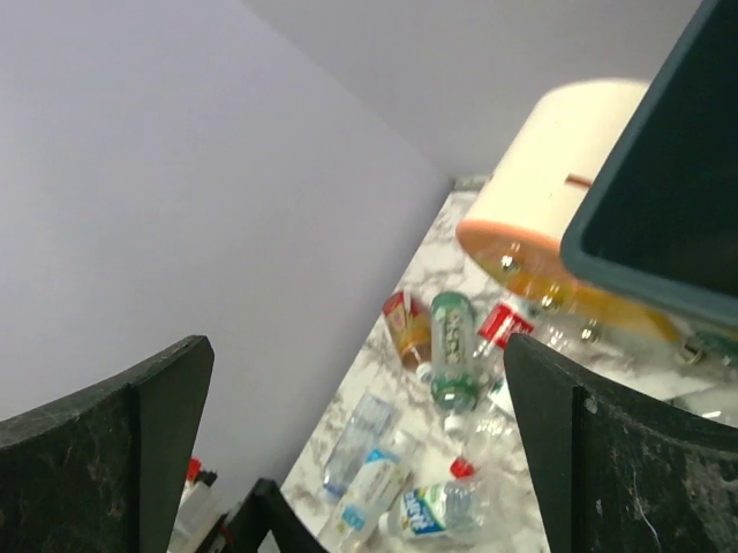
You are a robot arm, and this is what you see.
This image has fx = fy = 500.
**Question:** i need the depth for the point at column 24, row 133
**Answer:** 73.7 cm.

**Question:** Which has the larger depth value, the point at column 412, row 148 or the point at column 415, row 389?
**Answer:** The point at column 412, row 148.

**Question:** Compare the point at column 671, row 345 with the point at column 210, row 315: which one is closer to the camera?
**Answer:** The point at column 671, row 345.

